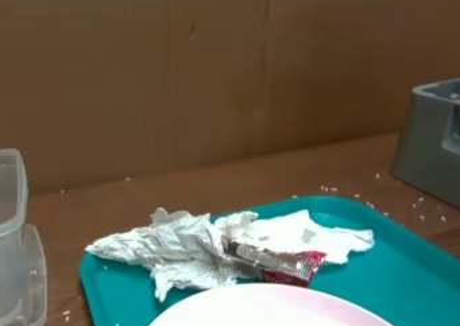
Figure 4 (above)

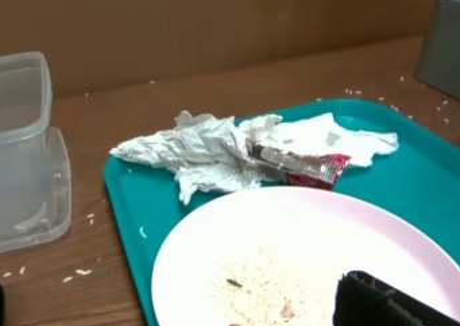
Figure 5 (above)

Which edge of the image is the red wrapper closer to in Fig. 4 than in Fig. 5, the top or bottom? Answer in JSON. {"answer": "bottom"}
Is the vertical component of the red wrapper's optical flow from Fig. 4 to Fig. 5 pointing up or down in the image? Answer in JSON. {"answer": "up"}
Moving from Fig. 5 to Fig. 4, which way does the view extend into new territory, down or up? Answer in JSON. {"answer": "up"}
